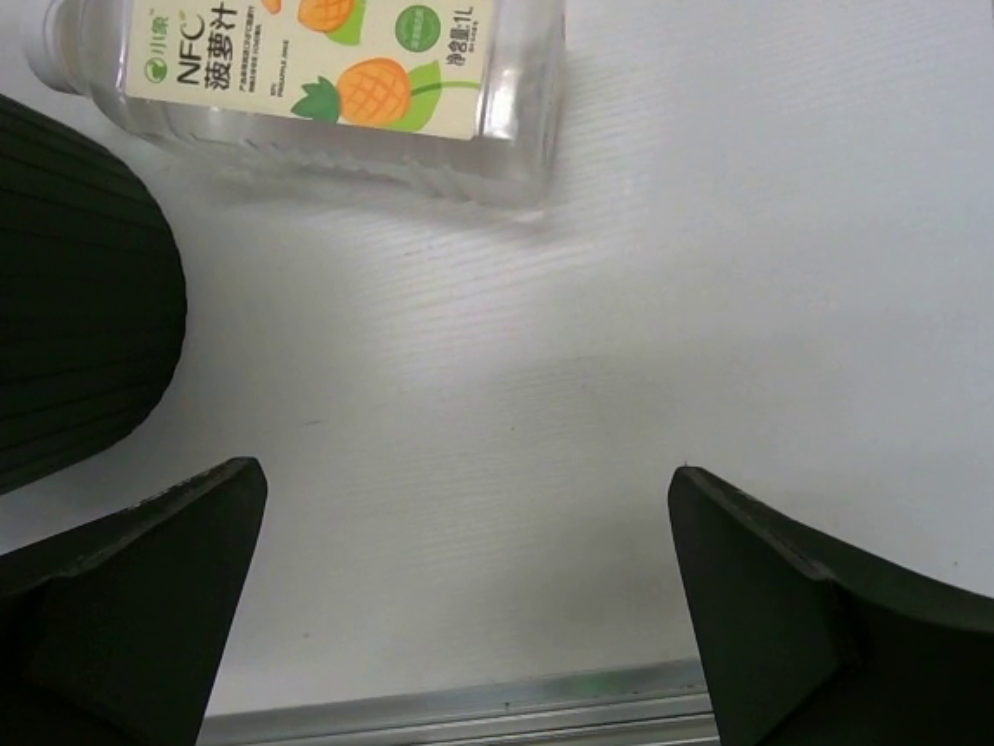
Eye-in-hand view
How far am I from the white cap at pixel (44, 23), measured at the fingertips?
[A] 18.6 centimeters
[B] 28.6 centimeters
[B] 28.6 centimeters
